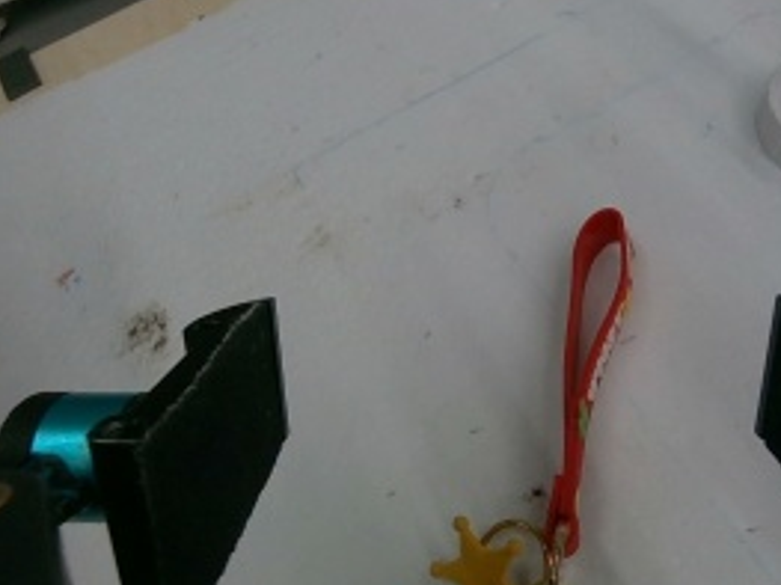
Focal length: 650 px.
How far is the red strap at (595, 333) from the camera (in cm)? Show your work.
Physical size ≈ 10.7 cm
Edges: (574, 551), (608, 208)
Apparent size = √((608 - 574)² + (551 - 208)²) = 345 px
Depth = focal length · physical size / apparent size = 650 · 10.7 / 345 = 20.2 cm
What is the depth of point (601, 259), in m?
0.223
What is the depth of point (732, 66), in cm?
25.9
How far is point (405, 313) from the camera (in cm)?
22.6
